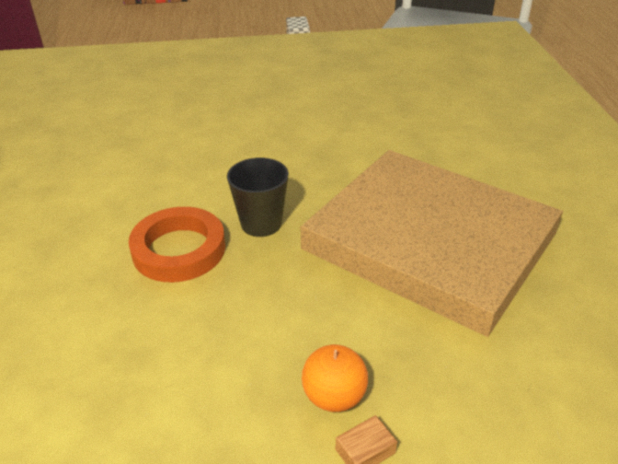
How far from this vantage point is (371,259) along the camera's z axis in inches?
27.02

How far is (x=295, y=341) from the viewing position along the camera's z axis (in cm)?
64.2

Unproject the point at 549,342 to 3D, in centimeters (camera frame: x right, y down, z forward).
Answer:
(24.5, 11.3, 63.8)

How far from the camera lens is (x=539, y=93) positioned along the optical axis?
3.467ft

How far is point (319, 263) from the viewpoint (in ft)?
2.403

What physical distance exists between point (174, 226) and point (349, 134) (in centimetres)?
32.8

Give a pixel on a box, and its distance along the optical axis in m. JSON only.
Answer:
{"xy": [434, 237], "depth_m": 0.711}

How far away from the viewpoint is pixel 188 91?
1077 mm

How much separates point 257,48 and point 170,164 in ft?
1.387

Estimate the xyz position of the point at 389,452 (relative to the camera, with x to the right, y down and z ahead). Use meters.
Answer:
(0.069, 0.189, 0.534)

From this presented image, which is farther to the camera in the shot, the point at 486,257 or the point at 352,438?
the point at 486,257

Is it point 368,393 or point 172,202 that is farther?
point 172,202

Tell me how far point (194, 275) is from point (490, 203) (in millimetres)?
366

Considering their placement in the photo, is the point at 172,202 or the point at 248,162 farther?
the point at 172,202

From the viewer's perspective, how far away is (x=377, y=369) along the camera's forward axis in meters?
0.613

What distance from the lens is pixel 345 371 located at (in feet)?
1.791

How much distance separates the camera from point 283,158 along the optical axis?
0.908m

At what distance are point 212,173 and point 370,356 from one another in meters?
0.385

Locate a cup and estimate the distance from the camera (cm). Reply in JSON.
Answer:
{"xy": [258, 204], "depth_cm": 72.9}

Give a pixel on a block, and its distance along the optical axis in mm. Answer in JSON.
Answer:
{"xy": [366, 443], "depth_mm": 527}
